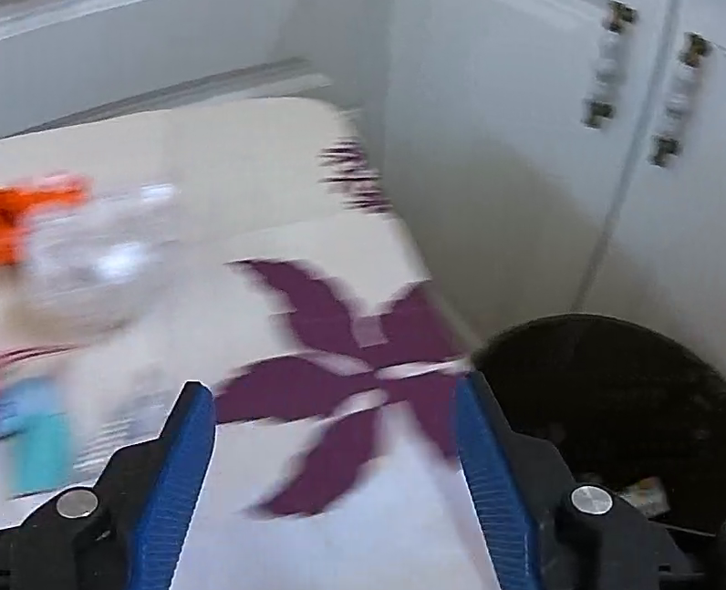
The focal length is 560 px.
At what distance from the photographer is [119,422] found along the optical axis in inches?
7.05

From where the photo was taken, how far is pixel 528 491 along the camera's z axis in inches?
3.27

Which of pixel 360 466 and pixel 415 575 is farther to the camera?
pixel 360 466

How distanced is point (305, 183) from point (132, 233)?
0.345 ft

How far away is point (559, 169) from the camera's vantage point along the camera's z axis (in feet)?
1.779

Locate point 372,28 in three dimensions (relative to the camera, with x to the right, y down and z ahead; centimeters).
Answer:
(1.6, -35.5, 68.8)

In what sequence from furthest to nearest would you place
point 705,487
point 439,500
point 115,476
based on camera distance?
1. point 705,487
2. point 439,500
3. point 115,476

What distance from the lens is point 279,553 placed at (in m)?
0.152

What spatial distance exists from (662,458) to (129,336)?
47.3 cm

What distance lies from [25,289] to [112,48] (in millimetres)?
420

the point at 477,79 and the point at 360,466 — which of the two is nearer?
the point at 360,466

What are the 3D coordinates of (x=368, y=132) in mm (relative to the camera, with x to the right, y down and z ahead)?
(9, -240, 806)

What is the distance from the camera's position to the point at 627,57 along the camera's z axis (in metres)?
0.410

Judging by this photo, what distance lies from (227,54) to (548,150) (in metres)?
0.384

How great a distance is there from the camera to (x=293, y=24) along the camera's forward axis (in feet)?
2.047

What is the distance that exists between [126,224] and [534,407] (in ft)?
1.324

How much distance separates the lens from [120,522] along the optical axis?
0.075 m

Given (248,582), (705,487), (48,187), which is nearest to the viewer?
(248,582)

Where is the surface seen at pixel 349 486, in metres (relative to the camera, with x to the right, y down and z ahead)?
(-0.004, 0.060, 0.168)

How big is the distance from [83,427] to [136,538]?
0.402 feet

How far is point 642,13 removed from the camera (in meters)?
0.377

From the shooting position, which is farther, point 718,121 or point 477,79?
point 477,79

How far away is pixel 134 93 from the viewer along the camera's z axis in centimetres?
57.3
